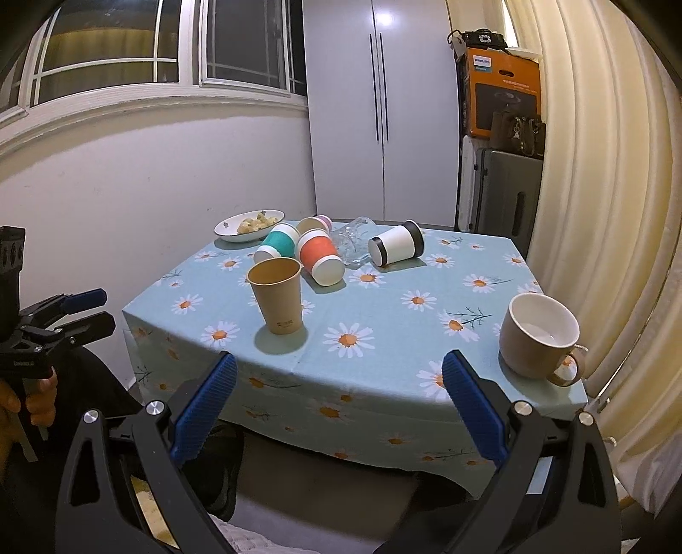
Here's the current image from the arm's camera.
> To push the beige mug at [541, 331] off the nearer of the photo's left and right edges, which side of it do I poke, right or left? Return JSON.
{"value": "left"}
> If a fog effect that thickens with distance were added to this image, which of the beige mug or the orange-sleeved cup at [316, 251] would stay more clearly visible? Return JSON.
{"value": "the beige mug"}
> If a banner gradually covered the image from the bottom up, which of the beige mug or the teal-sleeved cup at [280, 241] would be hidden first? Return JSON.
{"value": "the beige mug"}
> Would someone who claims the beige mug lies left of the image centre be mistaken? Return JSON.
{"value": "yes"}
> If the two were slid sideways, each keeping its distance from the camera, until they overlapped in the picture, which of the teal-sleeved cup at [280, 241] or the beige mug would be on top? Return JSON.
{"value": "the beige mug"}
